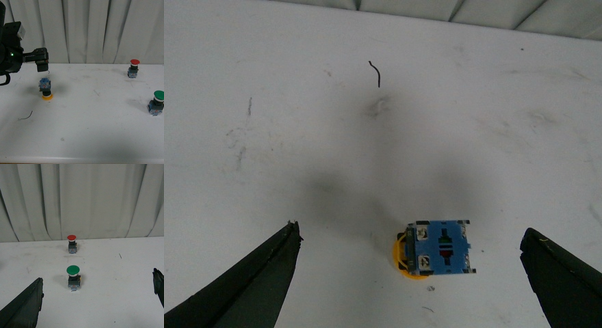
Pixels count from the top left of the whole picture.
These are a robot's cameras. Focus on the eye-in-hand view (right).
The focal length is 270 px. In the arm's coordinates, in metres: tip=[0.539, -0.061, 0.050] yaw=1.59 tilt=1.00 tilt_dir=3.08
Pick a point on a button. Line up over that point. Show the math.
Button: at (438, 247)
Going straight down, the gripper lands at: (372, 266)
Error right in the picture: about 0.029 m
Error up in the picture: about 0.001 m
Picture right, in the arm's axes = (cos(yaw), sin(yaw)) = (cos(1.59), sin(1.59)) = (-0.019, 1.000)
Picture up, in the arm's axes = (-sin(yaw), cos(yaw)) = (-1.000, -0.019)
Move = error right * picture right + error up * picture up = 0.029 * (-0.019, 1.000) + 0.001 * (-1.000, -0.019) = (-0.002, 0.029) m
Target = tip + move = (0.539, -0.061) + (-0.002, 0.029) = (0.537, -0.032) m
Distance to move = sqrt((-0.002)^2 + 0.029^2) = 0.029 m
Lined up before the move (within 0.02 m)? 0.029 >= 0.02, so no
